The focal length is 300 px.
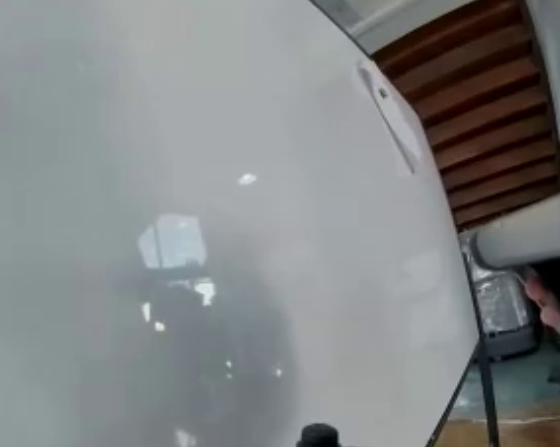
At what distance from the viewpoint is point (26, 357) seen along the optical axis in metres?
0.101

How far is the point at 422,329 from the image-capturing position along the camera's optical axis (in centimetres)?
46.0

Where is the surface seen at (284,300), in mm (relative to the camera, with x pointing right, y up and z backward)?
(4, -63, -239)

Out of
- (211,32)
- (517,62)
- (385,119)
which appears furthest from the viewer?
(517,62)

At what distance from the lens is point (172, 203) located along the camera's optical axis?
195mm

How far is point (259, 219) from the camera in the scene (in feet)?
0.829

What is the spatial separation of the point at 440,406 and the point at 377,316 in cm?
28.3

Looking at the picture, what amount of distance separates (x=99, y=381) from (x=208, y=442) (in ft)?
0.243

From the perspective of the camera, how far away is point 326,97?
46.6cm

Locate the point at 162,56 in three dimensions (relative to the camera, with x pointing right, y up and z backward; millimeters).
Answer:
(-96, 142, -238)

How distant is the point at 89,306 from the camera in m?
0.133

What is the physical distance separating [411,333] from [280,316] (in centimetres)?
29.4

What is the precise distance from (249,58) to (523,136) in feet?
9.066

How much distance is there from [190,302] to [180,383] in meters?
0.049

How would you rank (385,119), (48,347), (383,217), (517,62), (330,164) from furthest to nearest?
(517,62)
(385,119)
(383,217)
(330,164)
(48,347)

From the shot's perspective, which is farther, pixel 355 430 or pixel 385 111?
pixel 385 111

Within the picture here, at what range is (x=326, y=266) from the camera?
0.302 metres

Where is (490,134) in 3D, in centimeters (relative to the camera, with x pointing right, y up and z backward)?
(177.2, 85.3, -227.5)

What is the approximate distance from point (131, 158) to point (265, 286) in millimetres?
131

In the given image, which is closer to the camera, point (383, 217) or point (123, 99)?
point (123, 99)

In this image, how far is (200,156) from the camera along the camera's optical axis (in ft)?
0.753

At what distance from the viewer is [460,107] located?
2153 millimetres

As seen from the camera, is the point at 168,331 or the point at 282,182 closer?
the point at 168,331
